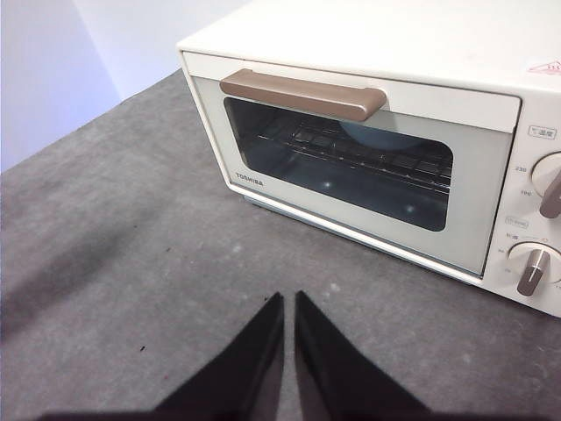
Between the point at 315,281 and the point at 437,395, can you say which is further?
the point at 315,281

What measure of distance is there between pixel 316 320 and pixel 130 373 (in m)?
0.32

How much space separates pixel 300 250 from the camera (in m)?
0.43

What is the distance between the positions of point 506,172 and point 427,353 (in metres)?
0.16

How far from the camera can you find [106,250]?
48.5 centimetres

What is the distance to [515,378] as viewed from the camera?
0.30 meters

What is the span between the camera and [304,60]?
292 mm

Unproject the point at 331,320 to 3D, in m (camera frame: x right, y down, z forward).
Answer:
(0.040, 0.101, 0.360)

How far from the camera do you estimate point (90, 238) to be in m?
0.51

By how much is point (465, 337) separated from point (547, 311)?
6.3 centimetres

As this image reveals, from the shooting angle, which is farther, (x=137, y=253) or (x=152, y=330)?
(x=137, y=253)

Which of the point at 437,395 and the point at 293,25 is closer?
the point at 437,395

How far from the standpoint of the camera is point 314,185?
38.8 cm

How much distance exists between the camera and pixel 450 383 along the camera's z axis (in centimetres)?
30.3

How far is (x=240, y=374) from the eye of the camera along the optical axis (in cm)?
7.7

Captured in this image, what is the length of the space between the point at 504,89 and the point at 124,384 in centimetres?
36.6

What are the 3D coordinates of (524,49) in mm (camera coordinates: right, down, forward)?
(145, -98, 242)

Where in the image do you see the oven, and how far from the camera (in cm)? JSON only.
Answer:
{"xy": [386, 132], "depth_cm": 28.9}
